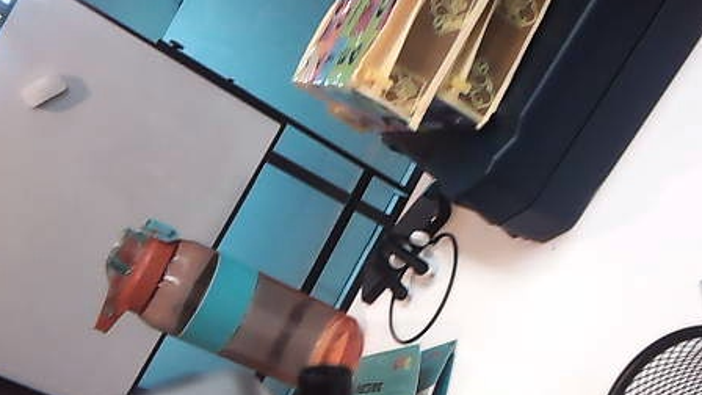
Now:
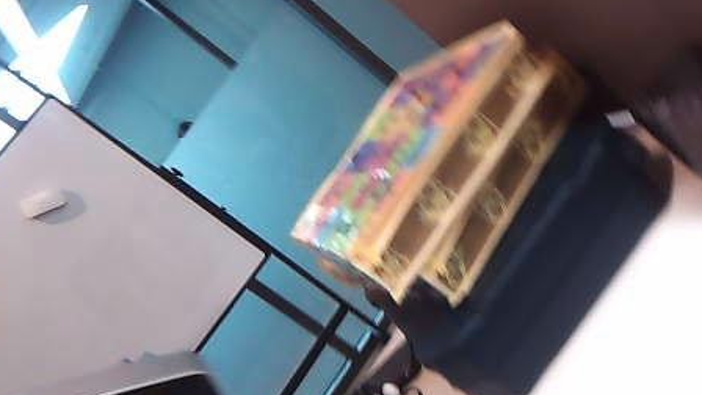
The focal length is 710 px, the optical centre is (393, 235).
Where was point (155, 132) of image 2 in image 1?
[154, 11]
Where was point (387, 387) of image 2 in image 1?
[416, 236]
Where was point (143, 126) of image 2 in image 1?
[139, 4]
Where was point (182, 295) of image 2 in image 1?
[201, 174]
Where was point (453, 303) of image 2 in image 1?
[483, 126]
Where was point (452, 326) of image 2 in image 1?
[481, 155]
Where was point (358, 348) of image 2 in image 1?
[386, 212]
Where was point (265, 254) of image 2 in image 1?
[281, 125]
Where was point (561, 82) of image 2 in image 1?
out of view
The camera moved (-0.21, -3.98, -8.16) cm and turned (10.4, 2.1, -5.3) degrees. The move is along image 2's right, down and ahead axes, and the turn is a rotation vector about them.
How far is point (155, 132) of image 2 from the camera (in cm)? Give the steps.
In image 1: (154, 11)
Lens distortion: small
With the camera's turn undone = (154, 11) rotated by (-10.4, -2.1, 5.3) degrees = (151, 123)
Disparity in y = 123 - 132 = -9 px, too small to triangulate
Estimated depth ~ 396.1 cm
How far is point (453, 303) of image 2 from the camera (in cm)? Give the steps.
In image 1: (483, 126)
Lens distortion: small
With the camera's turn undone = (483, 126) rotated by (-10.4, -2.1, 5.3) degrees = (459, 263)
Disparity in y = 263 - 303 = -40 px
Pixels from centre = 263 - 235 = 28 px
Depth = (focal length * move down - pixels from centre * move ahead) / disparity = (710 * (-3.98) - 28 * (-8.16)) / (-40) = (-2825.8 - (-228.48)) / (-40) = -2597.32 / (-40) = 64.9 cm
